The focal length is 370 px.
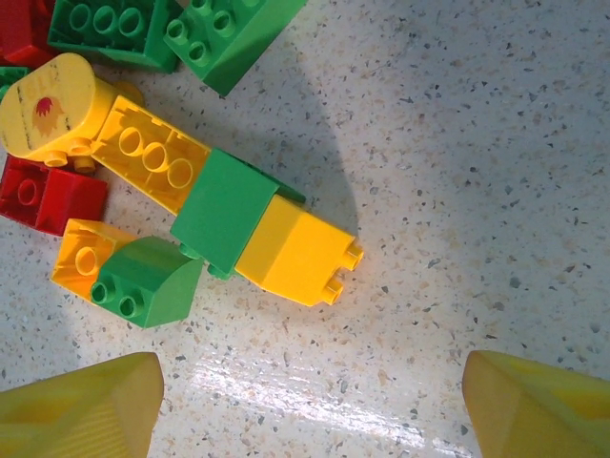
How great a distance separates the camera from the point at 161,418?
180mm

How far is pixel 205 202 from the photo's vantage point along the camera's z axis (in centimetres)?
14.0

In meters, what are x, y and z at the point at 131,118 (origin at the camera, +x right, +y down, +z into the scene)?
(-0.081, -0.053, 0.172)

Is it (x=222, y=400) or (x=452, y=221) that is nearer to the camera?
(x=452, y=221)

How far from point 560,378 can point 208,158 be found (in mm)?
125

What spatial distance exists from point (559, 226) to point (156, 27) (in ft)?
0.598

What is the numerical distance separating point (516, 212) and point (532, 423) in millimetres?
87

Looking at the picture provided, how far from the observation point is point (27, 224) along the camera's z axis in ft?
0.598

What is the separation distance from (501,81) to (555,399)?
11.7 cm

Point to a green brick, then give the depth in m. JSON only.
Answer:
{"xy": [224, 211], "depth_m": 0.138}

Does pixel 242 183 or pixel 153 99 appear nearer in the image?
pixel 242 183

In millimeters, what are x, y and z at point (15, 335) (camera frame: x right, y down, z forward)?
(-169, 59, 214)

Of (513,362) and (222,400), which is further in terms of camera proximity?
(222,400)

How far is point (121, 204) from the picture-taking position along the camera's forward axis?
194 millimetres

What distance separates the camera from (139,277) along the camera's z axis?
0.508ft

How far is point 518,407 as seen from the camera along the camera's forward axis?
0.071 m

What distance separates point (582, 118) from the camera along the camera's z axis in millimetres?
130

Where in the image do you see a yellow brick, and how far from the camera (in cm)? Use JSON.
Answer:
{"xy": [295, 251], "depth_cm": 13.2}

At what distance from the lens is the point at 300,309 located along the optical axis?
6.29 inches
